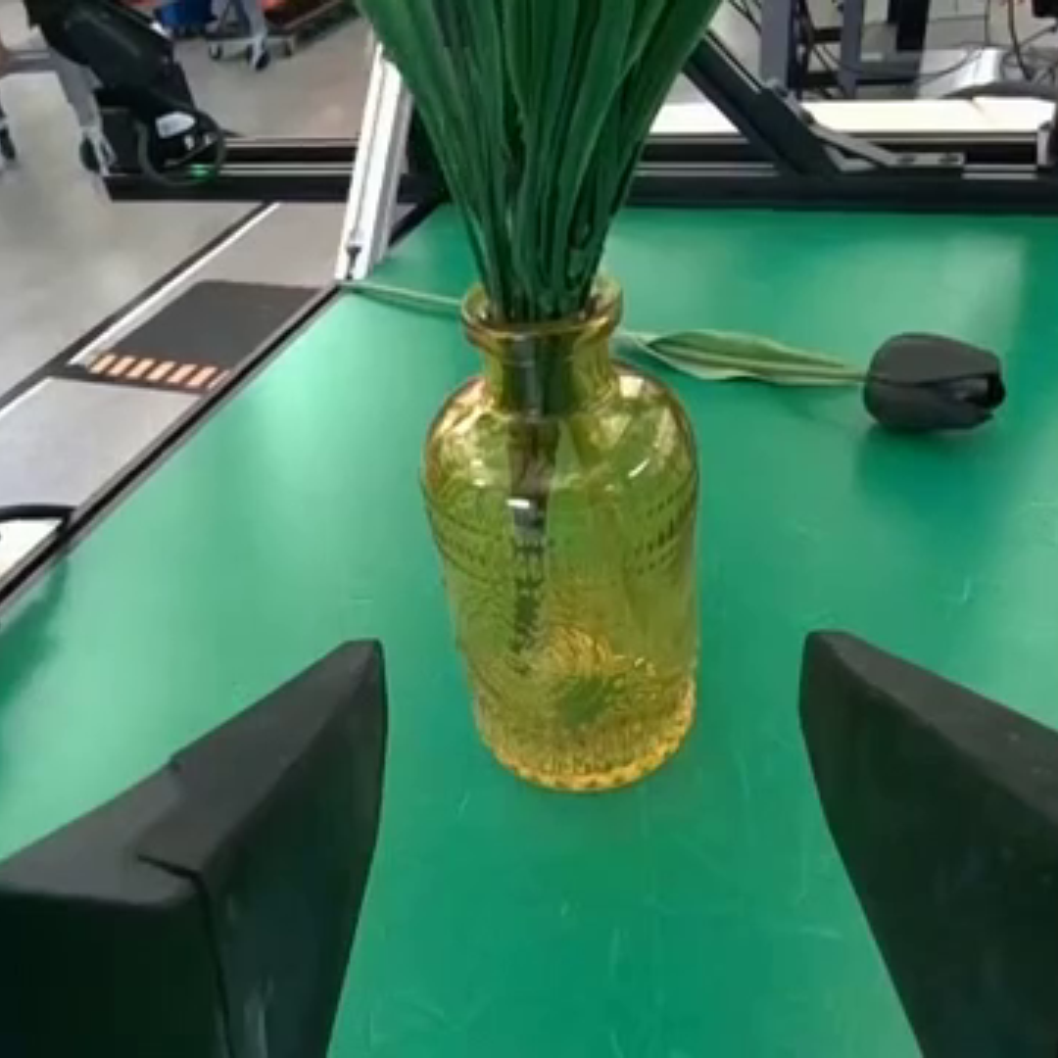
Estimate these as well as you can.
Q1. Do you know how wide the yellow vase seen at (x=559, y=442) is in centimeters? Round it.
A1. 6 centimeters

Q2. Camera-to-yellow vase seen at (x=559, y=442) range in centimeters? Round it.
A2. 19 centimeters

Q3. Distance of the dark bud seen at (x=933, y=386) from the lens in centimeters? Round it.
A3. 33 centimeters

